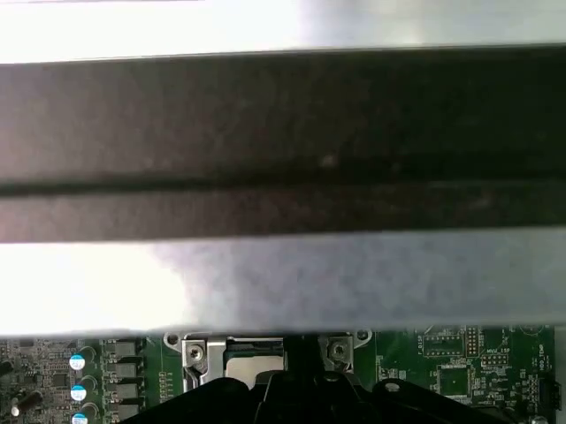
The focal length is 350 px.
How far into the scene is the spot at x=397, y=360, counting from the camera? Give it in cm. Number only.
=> 17.3
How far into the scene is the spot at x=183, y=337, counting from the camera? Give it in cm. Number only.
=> 17.1
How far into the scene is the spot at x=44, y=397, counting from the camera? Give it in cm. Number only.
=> 17.6
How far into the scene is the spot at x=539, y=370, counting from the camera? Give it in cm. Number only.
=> 17.3
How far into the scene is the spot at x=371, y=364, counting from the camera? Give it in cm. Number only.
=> 17.3
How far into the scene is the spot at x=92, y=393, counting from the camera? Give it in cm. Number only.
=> 17.4
